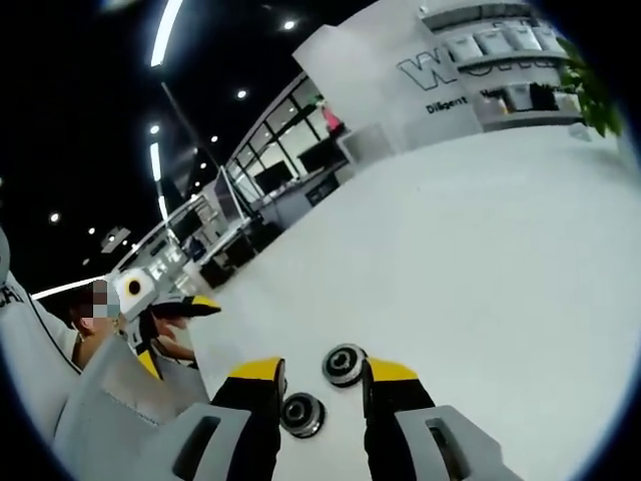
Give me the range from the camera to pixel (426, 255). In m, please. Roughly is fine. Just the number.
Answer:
0.26
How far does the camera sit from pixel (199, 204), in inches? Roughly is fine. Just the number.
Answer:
186
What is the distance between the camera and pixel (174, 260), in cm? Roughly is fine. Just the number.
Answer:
438
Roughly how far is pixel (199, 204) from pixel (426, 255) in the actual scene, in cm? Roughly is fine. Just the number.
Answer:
573
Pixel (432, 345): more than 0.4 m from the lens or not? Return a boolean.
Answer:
False
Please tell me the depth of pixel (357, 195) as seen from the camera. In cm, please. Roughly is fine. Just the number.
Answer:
69
